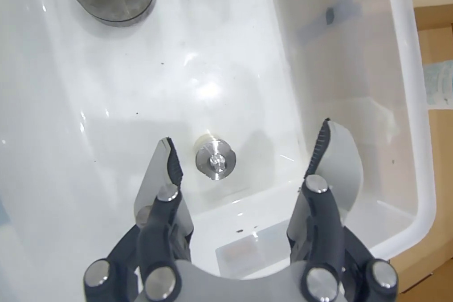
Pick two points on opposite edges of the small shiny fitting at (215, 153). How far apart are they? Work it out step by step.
True size ≈ 2.8 cm
Endpoints: (202, 172), (225, 141)
Apparent size = sqrt((225 - 202)^2 + (172 - 141)^2) = 39 px
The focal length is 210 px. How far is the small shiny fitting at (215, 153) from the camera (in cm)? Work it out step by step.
Depth = focal length * true size / apparent size = 210 * 2.8 / 39 = 15.1 cm
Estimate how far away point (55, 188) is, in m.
0.15
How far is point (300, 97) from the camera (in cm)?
18.2
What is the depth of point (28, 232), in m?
0.14
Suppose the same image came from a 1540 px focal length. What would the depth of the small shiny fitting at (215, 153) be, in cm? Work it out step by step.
Depth = focal length * true size / apparent size = 1540 * 2.8 / 39 = 110.6 cm
